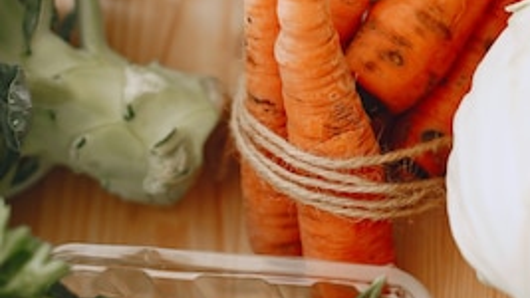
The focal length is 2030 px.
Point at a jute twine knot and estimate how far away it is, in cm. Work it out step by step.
Pixel: (338, 173)
Opposite edges: (235, 142), (443, 203)
Span in pixels = √((443 - 235)² + (203 - 142)²) = 217 px
Actual span ≈ 6.5 cm
Depth = focal length × actual span / span in pixels = 2030 × 6.5 / 217 = 60.8 cm
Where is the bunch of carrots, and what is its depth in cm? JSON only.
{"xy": [397, 34], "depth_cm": 62.1}
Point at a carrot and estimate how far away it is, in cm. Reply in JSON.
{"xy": [320, 92], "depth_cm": 59.8}
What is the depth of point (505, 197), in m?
0.558
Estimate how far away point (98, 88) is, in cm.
64.0
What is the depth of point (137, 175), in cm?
64.3
